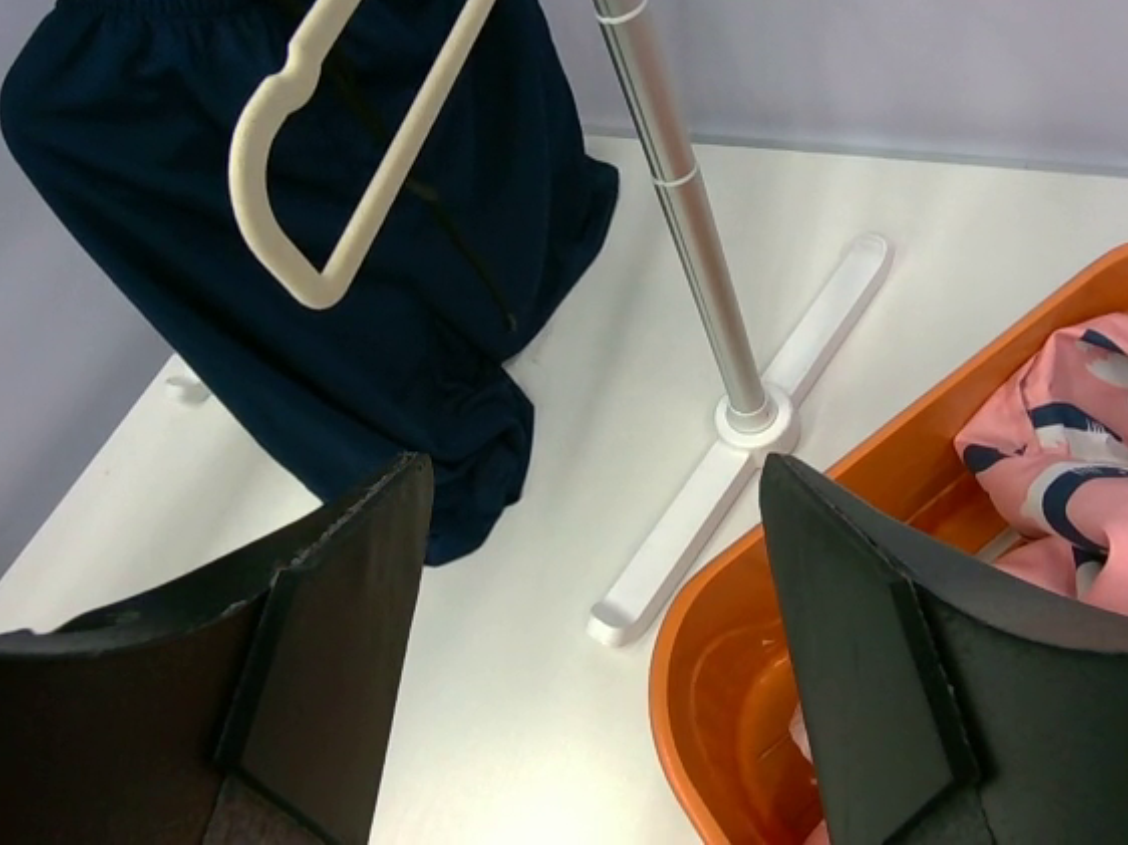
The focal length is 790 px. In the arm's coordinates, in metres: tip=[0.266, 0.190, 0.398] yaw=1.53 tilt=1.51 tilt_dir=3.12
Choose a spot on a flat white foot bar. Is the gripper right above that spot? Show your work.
Flat white foot bar: at (675, 546)
Spot straight below the gripper: (791, 790)
Error right in the image ~ -0.054 m
Error up in the image ~ 0.146 m
Image right, in the arm's axes = (cos(yaw), sin(yaw)) = (cos(1.53), sin(1.53)) = (0.041, 0.999)
Image up, in the arm's axes = (-sin(yaw), cos(yaw)) = (-0.999, 0.041)
Move = error right * image right + error up * image up = -0.054 * (0.041, 0.999) + 0.146 * (-0.999, 0.041) = (-0.148, -0.048) m
New position = tip + move = (0.266, 0.190) + (-0.148, -0.048) = (0.118, 0.142) m
Distance to move = sqrt((-0.148)**2 + (-0.048)**2) = 0.156 m
Lined up (within 0.02 m)? 0.156 >= 0.02, so no
